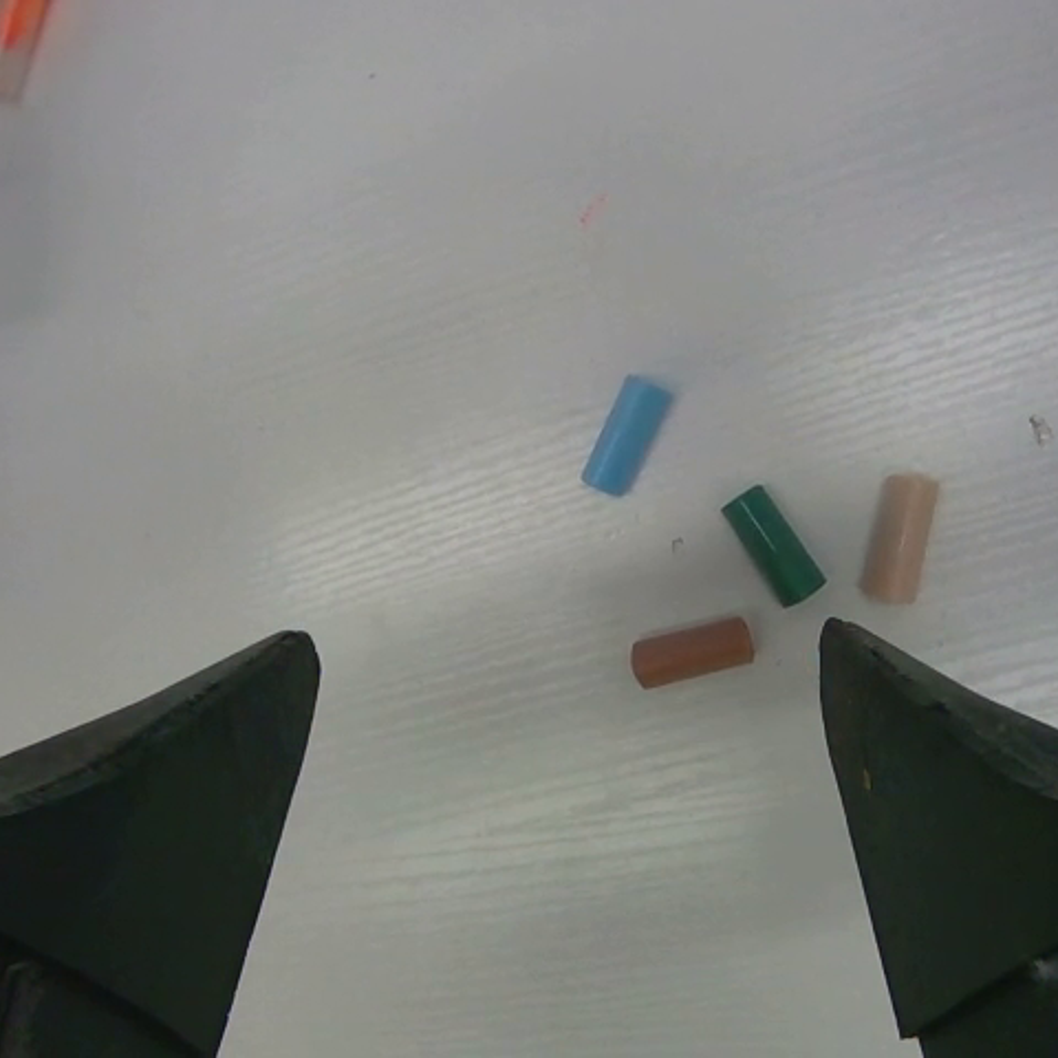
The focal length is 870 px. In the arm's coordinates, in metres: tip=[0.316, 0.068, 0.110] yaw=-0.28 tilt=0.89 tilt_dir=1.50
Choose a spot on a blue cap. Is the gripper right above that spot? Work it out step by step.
Blue cap: at (642, 406)
Spot straight below the gripper: (658, 604)
Error right in the image: about -0.002 m
Error up in the image: about 0.051 m
Image right, in the arm's axes = (cos(yaw), sin(yaw)) = (cos(-0.28), sin(-0.28)) = (0.961, -0.276)
Image up, in the arm's axes = (-sin(yaw), cos(yaw)) = (0.276, 0.961)
Move = error right * image right + error up * image up = -0.002 * (0.961, -0.276) + 0.051 * (0.276, 0.961) = (0.012, 0.050) m
Target = tip + move = (0.316, 0.068) + (0.012, 0.050) = (0.328, 0.118) m
Distance to move = sqrt(0.012^2 + 0.050^2) = 0.051 m
Lined up (within 0.02 m)? 0.051 >= 0.02, so no
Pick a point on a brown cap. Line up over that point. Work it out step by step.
Brown cap: at (891, 574)
Spot straight below the gripper: (658, 604)
Error right in the image: about 0.058 m
Error up in the image: about 0.008 m
Image right, in the arm's axes = (cos(yaw), sin(yaw)) = (cos(-0.28), sin(-0.28)) = (0.961, -0.276)
Image up, in the arm's axes = (-sin(yaw), cos(yaw)) = (0.276, 0.961)
Move = error right * image right + error up * image up = 0.058 * (0.961, -0.276) + 0.008 * (0.276, 0.961) = (0.058, -0.008) m
Target = tip + move = (0.316, 0.068) + (0.058, -0.008) = (0.374, 0.060) m
Distance to move = sqrt(0.058^2 + (-0.008)^2) = 0.059 m
Lined up before the move (within 0.02 m)? 0.059 >= 0.02, so no
